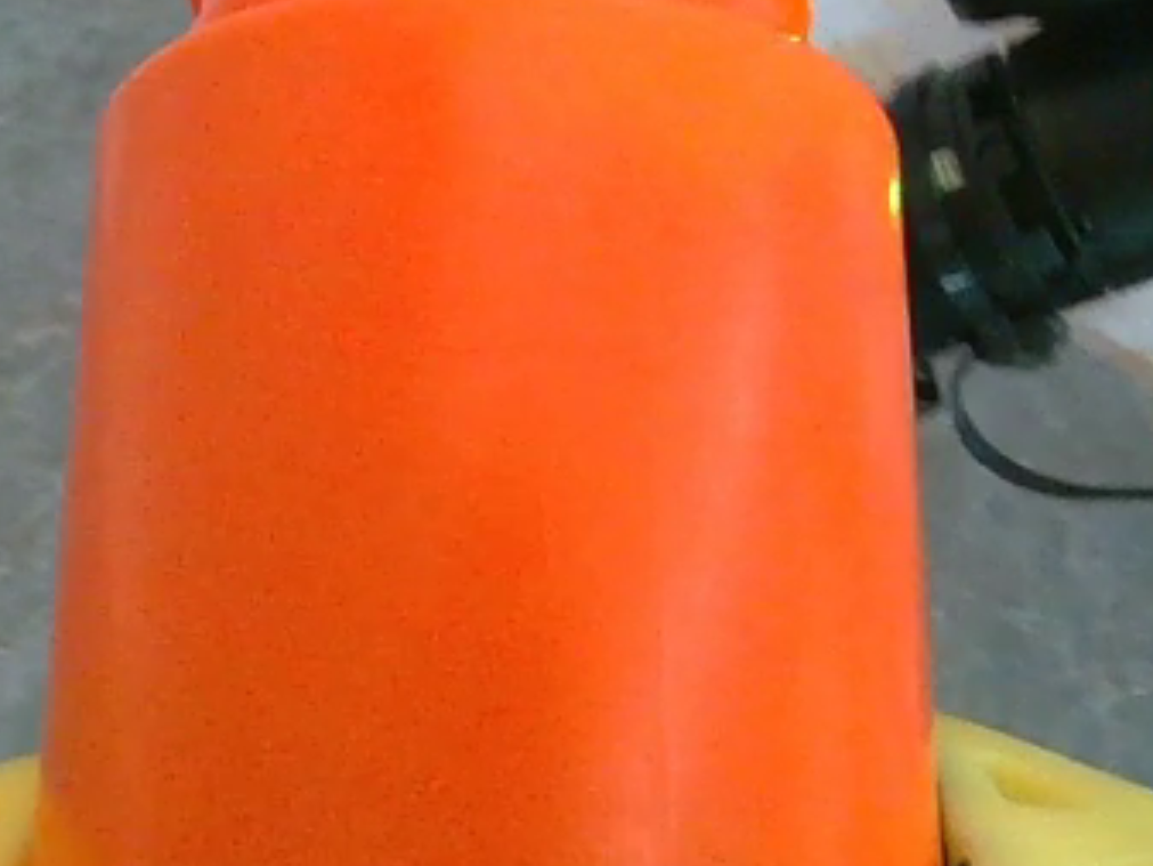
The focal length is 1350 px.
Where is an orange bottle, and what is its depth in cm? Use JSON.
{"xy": [487, 761], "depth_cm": 5.9}
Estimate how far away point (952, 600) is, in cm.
47.4
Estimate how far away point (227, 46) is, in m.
0.07
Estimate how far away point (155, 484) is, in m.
0.07
